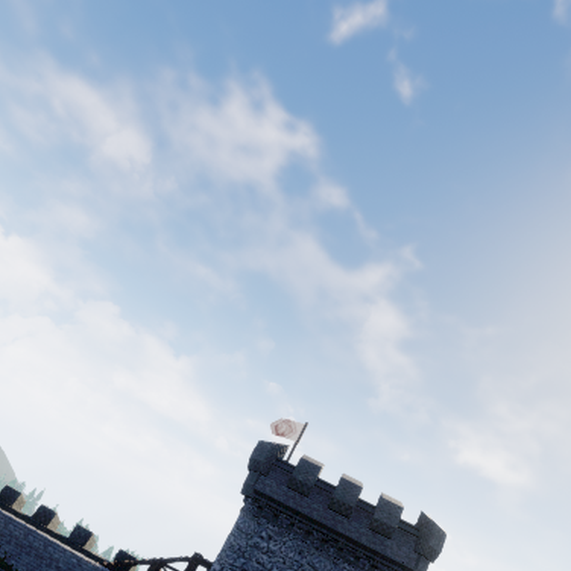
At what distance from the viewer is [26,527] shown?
28.4m

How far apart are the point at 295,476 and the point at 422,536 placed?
7.78m

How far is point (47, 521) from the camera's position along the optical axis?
3243cm

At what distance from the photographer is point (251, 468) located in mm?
27030

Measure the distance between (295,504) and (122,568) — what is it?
555 inches

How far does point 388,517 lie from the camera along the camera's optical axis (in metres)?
24.6

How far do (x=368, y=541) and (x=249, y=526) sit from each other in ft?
21.7

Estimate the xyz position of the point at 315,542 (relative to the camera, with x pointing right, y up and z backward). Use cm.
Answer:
(169, -1454, -2484)

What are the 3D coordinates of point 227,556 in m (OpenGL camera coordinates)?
(-3.11, -14.99, -24.56)

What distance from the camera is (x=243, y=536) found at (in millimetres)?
25119

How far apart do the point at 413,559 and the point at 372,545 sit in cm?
232

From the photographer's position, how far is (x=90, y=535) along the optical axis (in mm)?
31862

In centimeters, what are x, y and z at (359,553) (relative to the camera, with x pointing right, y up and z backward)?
(406, -1487, -2418)

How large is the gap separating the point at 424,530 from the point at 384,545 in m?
2.36

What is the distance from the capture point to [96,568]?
2701 centimetres

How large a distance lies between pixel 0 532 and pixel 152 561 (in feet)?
29.7

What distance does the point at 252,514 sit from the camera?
2580cm

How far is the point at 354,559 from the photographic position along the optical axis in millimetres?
24202
